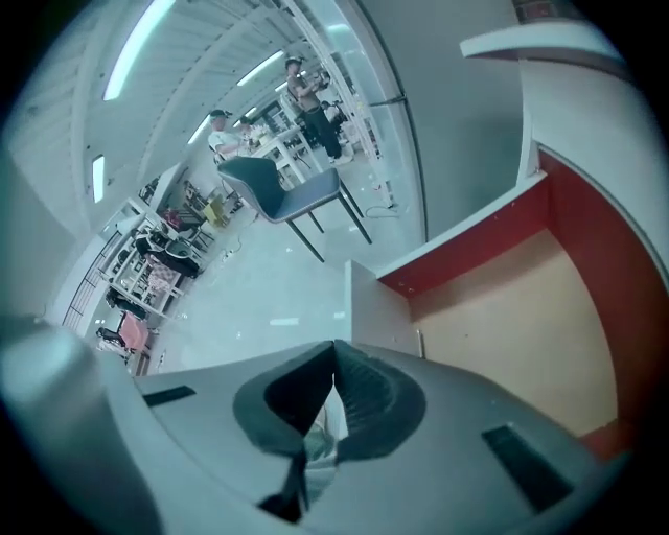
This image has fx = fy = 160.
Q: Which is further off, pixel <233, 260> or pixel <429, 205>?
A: Pixel <233, 260>
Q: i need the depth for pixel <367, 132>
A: 72.5 centimetres
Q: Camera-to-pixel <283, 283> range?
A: 115.8 centimetres
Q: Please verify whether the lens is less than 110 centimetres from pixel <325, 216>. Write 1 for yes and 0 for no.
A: 0
